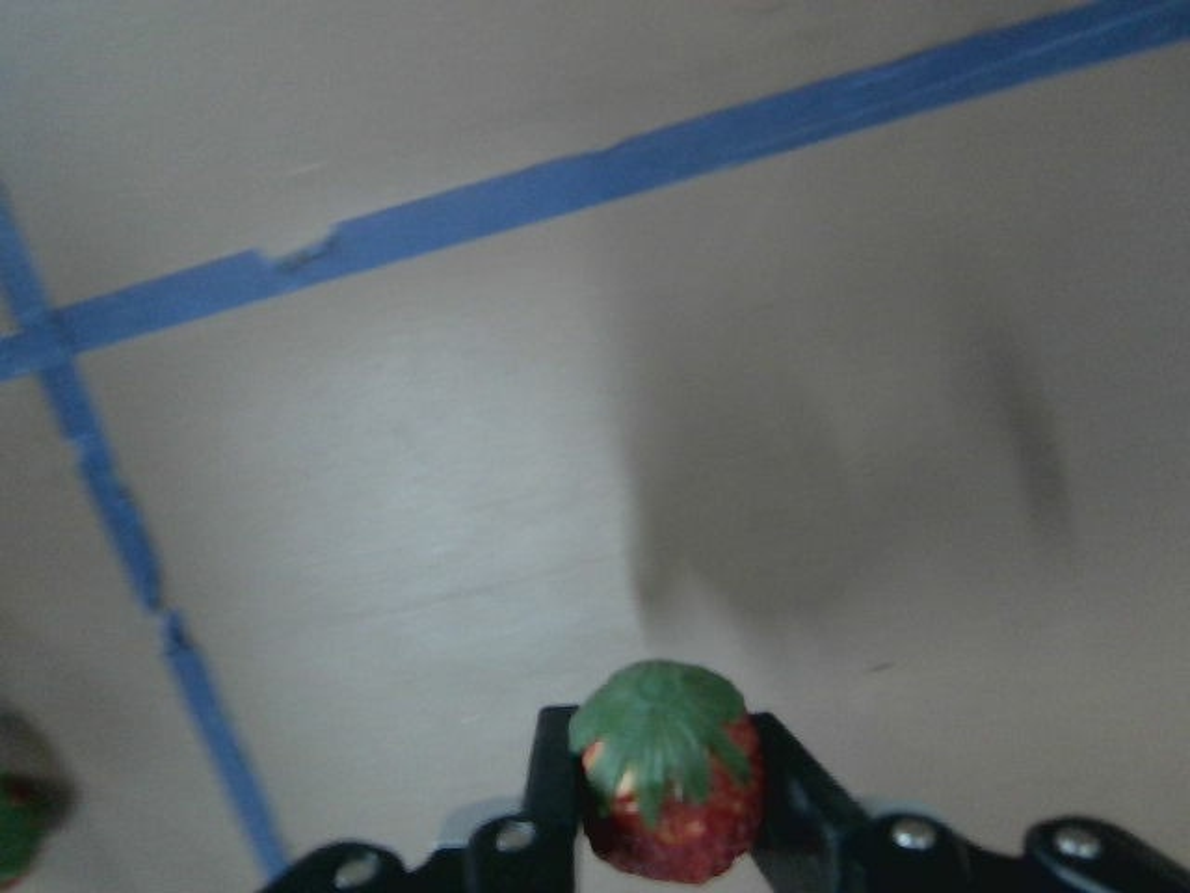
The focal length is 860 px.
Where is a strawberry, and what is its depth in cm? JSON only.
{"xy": [666, 743], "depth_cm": 12.2}
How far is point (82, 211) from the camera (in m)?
0.175
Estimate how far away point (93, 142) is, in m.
0.171
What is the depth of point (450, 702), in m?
0.195
